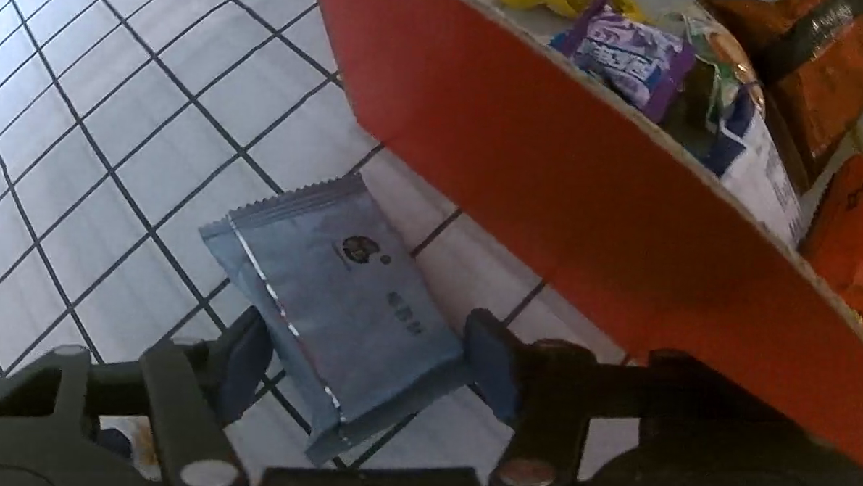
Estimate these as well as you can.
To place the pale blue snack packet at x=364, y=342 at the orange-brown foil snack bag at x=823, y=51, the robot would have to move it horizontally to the right in the image.
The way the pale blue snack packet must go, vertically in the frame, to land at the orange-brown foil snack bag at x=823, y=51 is up.
